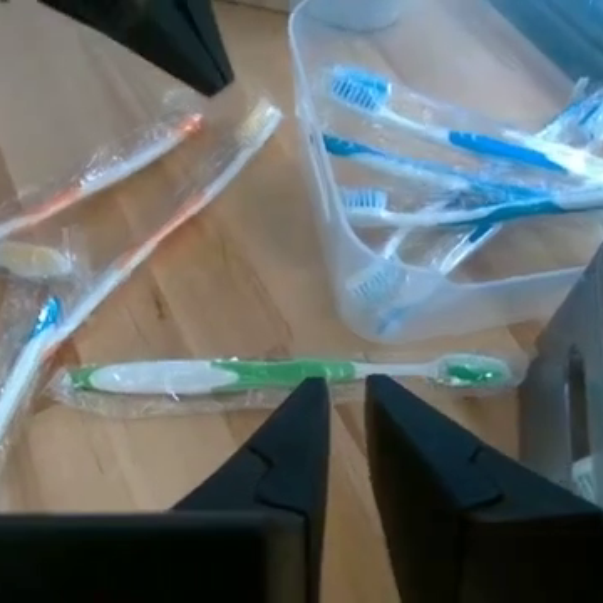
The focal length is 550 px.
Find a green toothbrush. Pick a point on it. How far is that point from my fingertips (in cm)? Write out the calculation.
Where the fingertips would meet: at (355, 394), depth ≈ 10.9 cm
Green toothbrush: at (178, 377), depth ≈ 22.9 cm
Forward = object depth - fingertip depth = 22.9 - 10.9 = 12.0 cm
Right of the fingertips ≈ -6.2 cm
Down from the fingertips ≈ 1.3 cm
Distance = √(forward² + right² + down²) = √(12.0² + (-6.2)² + 1.3²) = 13.6 cm
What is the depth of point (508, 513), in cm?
5.7
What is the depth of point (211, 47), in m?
0.195
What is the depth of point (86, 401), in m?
0.227
